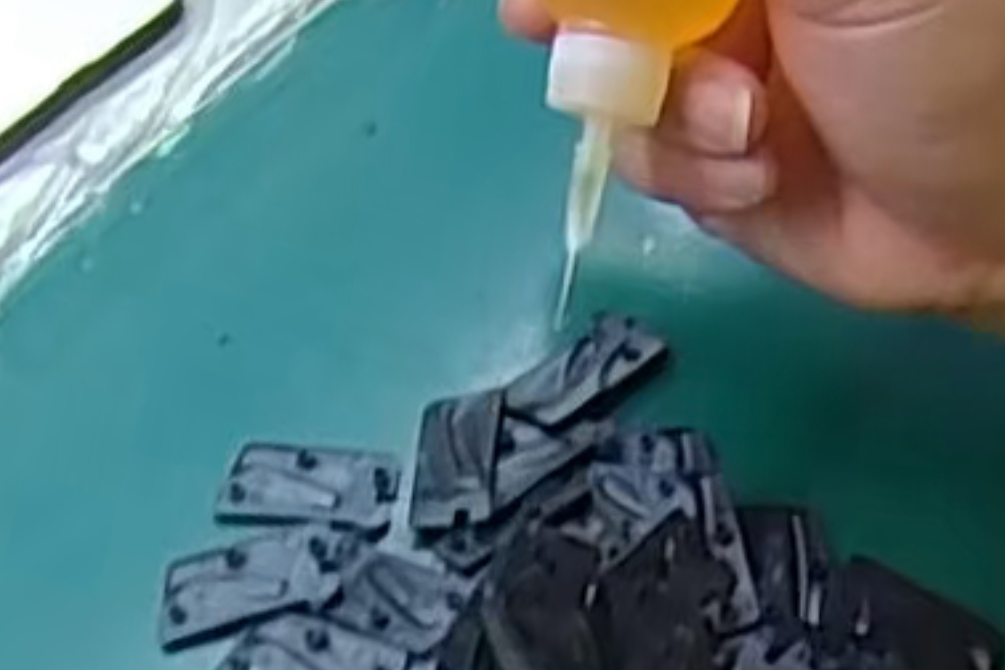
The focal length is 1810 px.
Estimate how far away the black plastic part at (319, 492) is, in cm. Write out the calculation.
Edges: (224, 481), (399, 492)
Actual size ≈ 3.5 cm
Size in the image = √((399 − 224)² + (492 − 481)²) = 175 px
Distance = focal length × actual size / size in the image = 1810 × 3.5 / 175 = 36.2 cm
